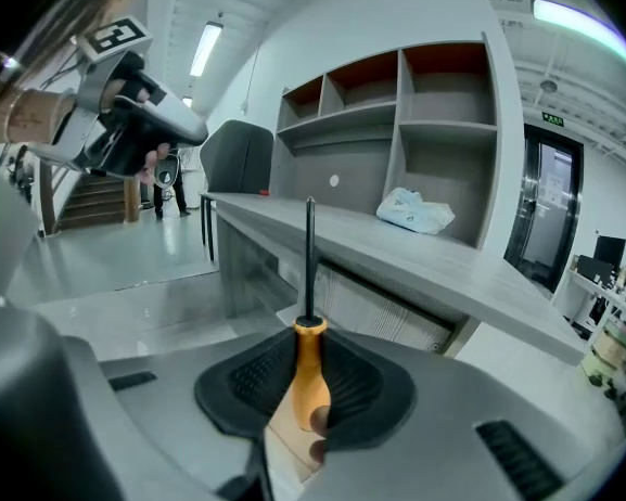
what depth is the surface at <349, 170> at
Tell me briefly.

Somewhere near 60.7cm.

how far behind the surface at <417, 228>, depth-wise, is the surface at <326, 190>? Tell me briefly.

Around 41.1cm deeper.

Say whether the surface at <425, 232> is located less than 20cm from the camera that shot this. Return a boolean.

False

